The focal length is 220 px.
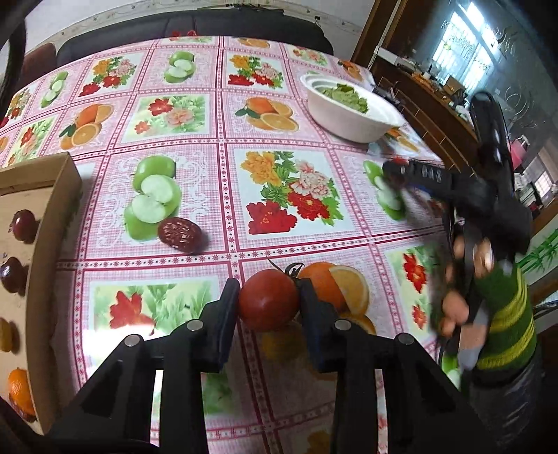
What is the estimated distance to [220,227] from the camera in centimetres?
15.8

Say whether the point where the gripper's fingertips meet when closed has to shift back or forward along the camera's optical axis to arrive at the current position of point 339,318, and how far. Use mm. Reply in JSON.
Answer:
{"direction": "back", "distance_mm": 48}

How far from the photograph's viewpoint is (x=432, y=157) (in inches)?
11.82

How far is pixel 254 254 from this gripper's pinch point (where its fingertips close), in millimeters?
30

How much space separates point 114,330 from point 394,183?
0.31 metres

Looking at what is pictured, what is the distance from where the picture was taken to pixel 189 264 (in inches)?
5.47

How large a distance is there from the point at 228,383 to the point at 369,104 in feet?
1.22

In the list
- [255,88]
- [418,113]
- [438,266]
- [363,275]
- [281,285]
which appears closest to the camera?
[281,285]

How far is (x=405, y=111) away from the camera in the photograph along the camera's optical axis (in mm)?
792

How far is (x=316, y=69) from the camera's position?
33.3 centimetres

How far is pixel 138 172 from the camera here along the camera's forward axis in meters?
0.17

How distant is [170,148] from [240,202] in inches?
3.70

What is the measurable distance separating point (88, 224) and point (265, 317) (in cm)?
15.7

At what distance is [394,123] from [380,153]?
62 millimetres

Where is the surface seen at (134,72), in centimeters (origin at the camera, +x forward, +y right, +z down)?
(21.6, -20.7, -24.3)

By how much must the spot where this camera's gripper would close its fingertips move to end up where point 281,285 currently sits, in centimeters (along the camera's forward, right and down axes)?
(-2.6, 0.7, -0.7)

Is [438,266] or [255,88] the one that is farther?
[255,88]

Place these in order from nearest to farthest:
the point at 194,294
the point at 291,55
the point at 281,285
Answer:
the point at 281,285, the point at 194,294, the point at 291,55

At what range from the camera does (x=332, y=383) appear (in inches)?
4.51

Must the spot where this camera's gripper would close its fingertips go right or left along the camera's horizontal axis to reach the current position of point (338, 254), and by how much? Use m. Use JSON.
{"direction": "right", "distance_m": 0.058}

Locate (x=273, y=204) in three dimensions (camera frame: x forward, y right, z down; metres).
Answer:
(0.179, 0.005, -0.021)

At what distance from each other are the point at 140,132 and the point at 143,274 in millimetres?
160

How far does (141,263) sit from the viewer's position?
131 millimetres

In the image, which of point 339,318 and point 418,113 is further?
point 418,113

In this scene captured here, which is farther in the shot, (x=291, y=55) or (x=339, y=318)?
(x=291, y=55)

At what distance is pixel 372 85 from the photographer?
404mm

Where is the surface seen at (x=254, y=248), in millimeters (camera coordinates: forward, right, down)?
(156, -10, 14)
